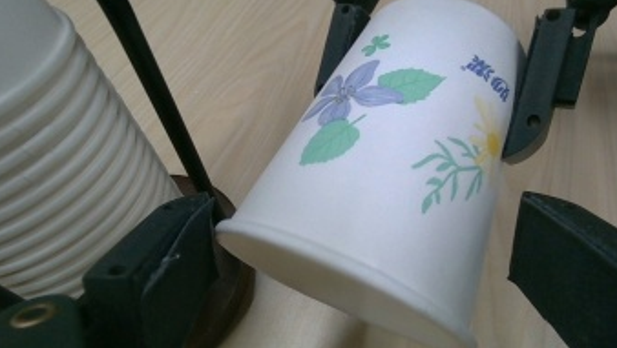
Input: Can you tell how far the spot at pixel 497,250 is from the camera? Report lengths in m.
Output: 0.167 m or so.
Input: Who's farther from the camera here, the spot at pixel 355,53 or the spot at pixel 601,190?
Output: Probably the spot at pixel 601,190.
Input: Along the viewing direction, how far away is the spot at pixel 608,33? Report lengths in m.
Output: The camera is 0.270 m from the spot at pixel 608,33.
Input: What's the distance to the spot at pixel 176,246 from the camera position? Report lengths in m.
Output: Approximately 0.076 m.
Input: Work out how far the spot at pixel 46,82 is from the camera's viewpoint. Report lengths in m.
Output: Approximately 0.093 m.
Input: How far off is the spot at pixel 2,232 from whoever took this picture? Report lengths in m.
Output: The spot at pixel 2,232 sits about 0.096 m away.
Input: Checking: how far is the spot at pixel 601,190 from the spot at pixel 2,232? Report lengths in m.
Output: I'd say 0.229 m.
